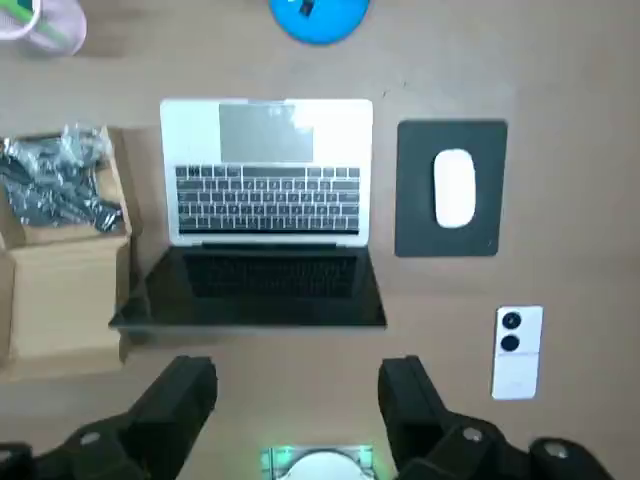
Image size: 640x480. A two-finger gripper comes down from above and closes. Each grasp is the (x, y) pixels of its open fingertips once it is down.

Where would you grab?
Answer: [[426, 190], [476, 186]]

